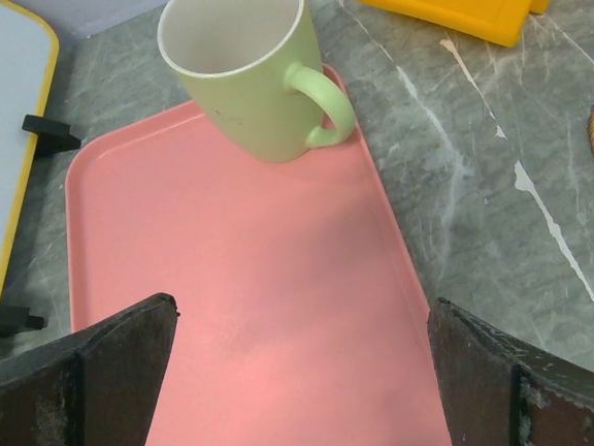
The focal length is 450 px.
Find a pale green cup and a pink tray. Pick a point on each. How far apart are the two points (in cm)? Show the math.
Pale green cup: at (237, 45), depth ≈ 27.7 cm
Pink tray: at (298, 412), depth ≈ 25.2 cm
Offset across the image ≈ 22.3 cm
Depth offset = 27.7 - 25.2 = 2.5 cm
Straight-line distance = √(offset across the image² + depth offset²) = √(22.3² + 2.5²) = 22.4 cm
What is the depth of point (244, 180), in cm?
31.3
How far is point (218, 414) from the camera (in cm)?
26.2
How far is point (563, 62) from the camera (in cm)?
29.4
